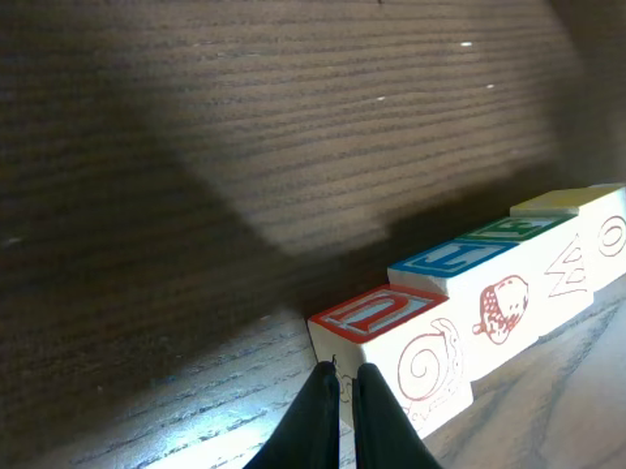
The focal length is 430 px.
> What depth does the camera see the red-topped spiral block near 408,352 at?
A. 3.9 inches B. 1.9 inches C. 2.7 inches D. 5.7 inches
A
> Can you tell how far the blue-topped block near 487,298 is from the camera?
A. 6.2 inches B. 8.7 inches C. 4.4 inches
C
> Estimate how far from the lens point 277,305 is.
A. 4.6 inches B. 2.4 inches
A
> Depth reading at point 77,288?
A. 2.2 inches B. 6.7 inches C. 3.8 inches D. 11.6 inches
C
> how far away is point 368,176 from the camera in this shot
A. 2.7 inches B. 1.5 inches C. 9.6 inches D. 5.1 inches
D
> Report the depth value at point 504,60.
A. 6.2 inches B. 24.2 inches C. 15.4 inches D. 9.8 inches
A
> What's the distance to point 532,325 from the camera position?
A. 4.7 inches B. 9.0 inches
A
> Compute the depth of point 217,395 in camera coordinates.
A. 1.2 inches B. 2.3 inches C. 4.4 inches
C
